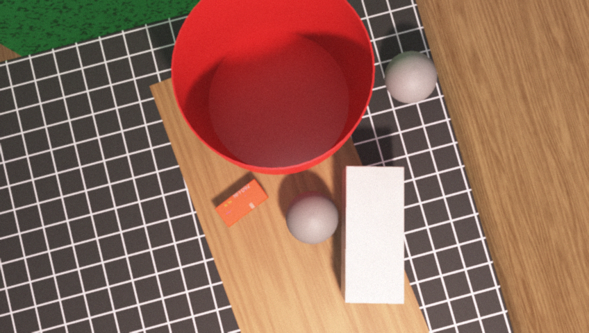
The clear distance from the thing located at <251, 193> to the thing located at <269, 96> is 1.1 cm.
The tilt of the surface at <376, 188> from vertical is 90°.
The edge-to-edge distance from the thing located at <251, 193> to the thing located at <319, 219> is 3.1 cm.
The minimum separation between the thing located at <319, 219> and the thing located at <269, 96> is 2.7 cm.
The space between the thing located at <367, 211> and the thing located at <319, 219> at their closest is 0.7 cm.
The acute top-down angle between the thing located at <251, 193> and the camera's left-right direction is 37°.
